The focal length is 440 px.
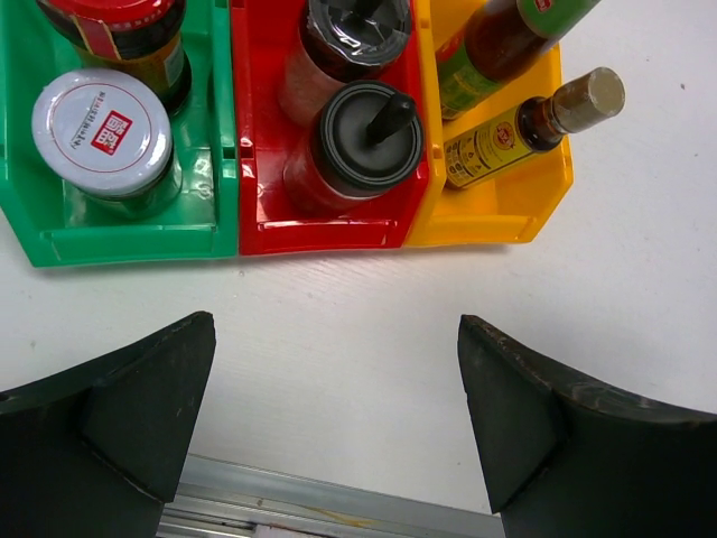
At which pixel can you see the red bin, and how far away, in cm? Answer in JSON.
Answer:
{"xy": [325, 234], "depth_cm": 30.2}

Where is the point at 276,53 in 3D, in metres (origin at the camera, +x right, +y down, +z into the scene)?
(-0.056, -0.168, 0.334)

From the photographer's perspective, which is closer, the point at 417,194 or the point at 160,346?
the point at 160,346

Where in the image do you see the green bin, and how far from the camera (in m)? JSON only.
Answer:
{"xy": [123, 230], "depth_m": 0.260}

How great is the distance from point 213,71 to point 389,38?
0.333 feet

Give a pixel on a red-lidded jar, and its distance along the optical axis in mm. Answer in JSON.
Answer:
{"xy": [117, 22], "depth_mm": 183}

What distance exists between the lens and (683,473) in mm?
52

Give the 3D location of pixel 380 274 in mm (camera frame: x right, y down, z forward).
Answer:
(25, 1, 359)

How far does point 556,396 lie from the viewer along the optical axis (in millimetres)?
79

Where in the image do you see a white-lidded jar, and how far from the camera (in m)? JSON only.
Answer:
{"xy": [101, 128], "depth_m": 0.212}

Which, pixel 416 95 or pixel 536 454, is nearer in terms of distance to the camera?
pixel 536 454

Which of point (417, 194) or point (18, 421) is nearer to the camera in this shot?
point (18, 421)

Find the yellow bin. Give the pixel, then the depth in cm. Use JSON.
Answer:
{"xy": [505, 197], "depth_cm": 37.9}

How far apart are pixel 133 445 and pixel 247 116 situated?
0.203 m

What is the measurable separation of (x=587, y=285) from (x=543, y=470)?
0.395 metres

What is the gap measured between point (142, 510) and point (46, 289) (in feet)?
0.802

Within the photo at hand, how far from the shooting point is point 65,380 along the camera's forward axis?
0.087 m

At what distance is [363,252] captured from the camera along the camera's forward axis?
0.355 meters

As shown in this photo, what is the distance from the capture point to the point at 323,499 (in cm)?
33.6

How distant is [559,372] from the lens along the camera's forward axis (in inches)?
3.63

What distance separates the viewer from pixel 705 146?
0.484 m

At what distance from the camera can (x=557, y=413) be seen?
77mm
